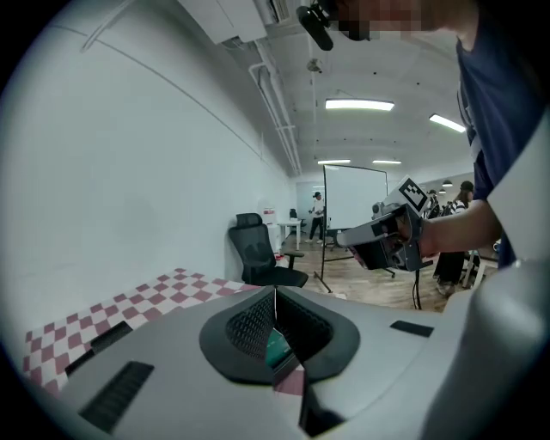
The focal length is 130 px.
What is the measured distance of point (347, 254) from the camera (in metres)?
2.62

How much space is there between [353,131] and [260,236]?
14.235 ft

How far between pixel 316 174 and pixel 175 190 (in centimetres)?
495.6

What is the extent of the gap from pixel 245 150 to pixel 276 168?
63.97 inches

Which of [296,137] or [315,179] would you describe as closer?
[296,137]

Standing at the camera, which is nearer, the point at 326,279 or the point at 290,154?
the point at 326,279

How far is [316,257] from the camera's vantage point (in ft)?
8.98

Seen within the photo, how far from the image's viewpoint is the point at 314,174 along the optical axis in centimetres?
481.3

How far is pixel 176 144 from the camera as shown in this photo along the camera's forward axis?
71.6cm

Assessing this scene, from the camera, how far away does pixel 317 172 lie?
15.712 ft

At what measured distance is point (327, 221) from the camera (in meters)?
1.61

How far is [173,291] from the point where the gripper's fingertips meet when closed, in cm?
68.6

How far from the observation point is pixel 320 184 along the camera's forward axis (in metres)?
4.77

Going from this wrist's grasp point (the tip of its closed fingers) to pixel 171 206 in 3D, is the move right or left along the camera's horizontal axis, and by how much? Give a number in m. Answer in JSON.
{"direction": "left", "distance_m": 0.683}

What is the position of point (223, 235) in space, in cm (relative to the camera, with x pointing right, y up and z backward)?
(-51.5, -14.7, -127.8)

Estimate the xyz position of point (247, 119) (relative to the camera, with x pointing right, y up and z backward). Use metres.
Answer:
(-0.429, 1.613, -1.742)

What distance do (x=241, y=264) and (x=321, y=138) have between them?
15.053ft

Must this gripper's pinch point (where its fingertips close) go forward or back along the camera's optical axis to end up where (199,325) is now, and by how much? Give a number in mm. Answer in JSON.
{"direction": "back", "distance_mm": 58}

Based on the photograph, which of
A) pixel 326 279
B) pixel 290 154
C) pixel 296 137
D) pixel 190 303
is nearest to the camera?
pixel 190 303

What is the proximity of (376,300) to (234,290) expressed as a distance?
1.67 meters

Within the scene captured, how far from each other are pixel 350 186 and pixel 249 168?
58.23 inches

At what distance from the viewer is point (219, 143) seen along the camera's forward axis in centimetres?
119.1

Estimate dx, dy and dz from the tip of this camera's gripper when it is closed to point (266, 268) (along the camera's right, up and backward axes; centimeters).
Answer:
(-9.2, -50.6, -135.1)

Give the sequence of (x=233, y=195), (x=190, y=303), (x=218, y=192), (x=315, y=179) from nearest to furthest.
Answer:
1. (x=190, y=303)
2. (x=218, y=192)
3. (x=233, y=195)
4. (x=315, y=179)

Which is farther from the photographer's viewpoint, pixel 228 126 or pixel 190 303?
pixel 228 126

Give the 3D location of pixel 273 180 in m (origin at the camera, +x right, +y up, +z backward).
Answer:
(-0.007, 0.960, -3.032)

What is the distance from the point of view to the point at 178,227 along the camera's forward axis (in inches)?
30.47
